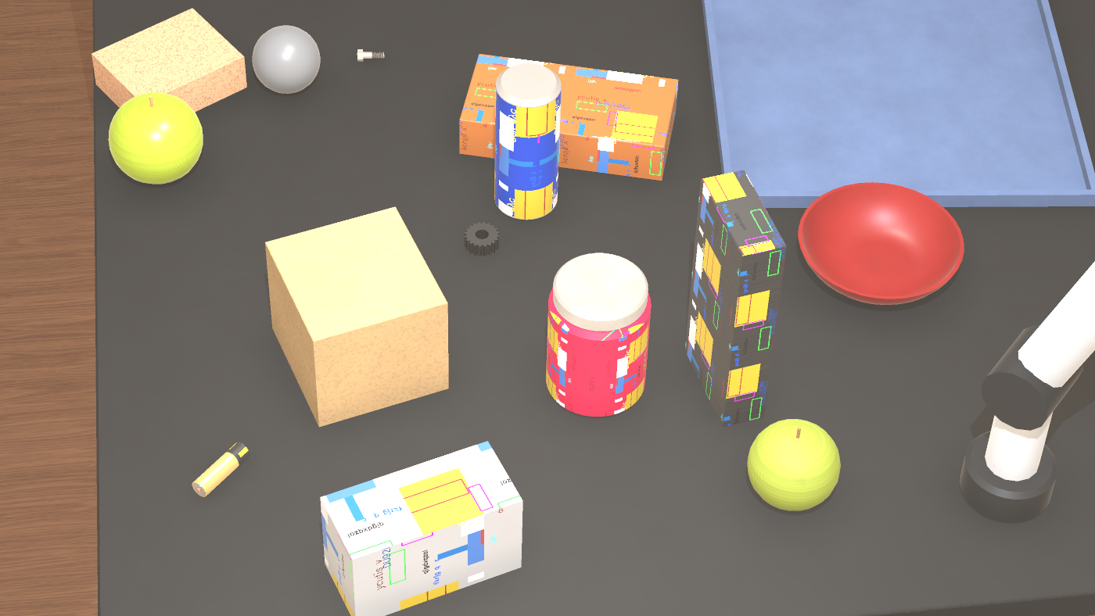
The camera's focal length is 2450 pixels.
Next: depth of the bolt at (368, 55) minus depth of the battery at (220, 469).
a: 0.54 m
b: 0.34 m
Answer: b: 0.34 m
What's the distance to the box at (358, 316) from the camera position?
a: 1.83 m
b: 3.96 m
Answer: a: 1.83 m
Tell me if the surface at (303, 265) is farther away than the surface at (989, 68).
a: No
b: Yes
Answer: a: No
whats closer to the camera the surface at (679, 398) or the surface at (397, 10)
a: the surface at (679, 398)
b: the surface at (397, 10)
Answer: a: the surface at (679, 398)
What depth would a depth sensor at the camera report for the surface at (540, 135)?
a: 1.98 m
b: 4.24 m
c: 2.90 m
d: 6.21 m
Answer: a: 1.98 m
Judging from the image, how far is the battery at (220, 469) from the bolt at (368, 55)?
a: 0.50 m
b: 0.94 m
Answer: a: 0.50 m
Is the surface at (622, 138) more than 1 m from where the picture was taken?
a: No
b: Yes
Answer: b: Yes
